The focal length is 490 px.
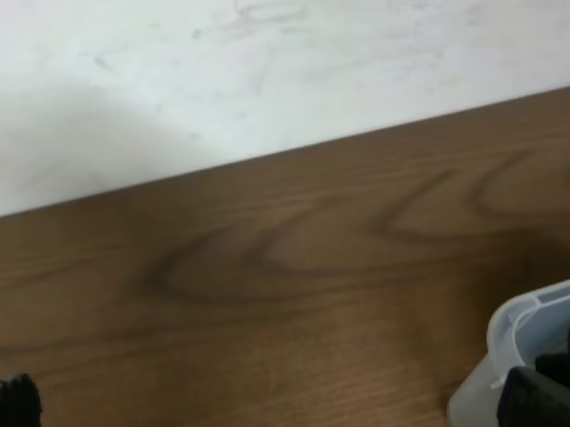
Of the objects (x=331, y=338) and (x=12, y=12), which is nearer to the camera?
(x=12, y=12)

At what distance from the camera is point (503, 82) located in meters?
0.50

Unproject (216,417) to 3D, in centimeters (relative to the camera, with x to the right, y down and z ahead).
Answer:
(-4.8, 14.2, 33.0)

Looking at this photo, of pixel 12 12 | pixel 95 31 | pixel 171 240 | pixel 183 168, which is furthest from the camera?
pixel 183 168

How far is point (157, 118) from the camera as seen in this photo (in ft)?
1.26

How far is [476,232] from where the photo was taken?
0.43 m

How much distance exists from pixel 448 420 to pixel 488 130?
0.971 feet

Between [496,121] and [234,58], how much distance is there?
11.58 inches

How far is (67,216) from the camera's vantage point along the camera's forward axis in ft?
1.36

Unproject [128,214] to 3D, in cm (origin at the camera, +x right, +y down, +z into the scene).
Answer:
(-13.8, 0.1, 41.9)

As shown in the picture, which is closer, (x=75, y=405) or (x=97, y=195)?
(x=75, y=405)

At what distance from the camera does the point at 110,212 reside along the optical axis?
1.376 feet

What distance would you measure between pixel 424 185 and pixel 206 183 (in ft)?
0.67

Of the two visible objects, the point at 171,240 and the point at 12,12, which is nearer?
the point at 12,12

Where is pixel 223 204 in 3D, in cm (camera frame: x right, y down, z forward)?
(-5.5, -0.8, 43.1)

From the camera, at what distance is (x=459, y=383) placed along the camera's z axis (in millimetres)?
355

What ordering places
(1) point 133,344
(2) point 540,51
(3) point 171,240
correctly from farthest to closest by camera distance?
(2) point 540,51 > (3) point 171,240 > (1) point 133,344

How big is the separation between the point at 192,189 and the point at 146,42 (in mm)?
146

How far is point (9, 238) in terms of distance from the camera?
399 mm

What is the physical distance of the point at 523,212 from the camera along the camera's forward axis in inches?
17.54

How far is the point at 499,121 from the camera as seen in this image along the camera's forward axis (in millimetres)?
510

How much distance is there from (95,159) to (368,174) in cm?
24.4

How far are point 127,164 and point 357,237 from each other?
0.21 metres
